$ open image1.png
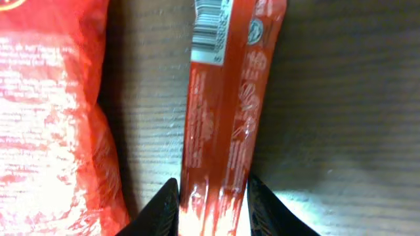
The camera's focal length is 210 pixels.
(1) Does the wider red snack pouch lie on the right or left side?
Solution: Left.
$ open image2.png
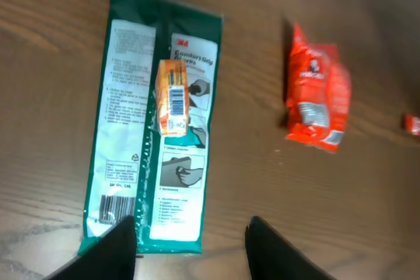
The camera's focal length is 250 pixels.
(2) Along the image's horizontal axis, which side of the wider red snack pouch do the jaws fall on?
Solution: Left.
